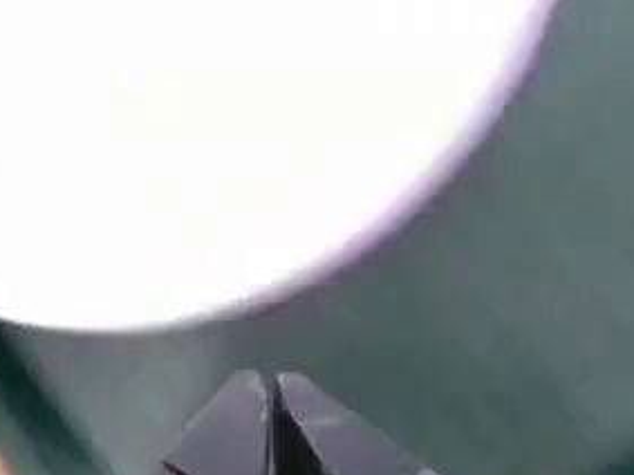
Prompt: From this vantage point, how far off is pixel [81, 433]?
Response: 225 millimeters

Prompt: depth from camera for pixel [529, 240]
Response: 226 millimeters

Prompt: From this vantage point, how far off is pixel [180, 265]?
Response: 210 millimeters

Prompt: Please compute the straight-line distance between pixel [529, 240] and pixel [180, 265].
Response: 103 millimeters

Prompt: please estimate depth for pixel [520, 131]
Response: 230 millimeters

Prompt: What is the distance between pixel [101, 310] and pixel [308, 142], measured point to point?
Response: 78 millimeters

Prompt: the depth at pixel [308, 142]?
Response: 220 millimeters

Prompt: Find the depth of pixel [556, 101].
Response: 231 millimeters

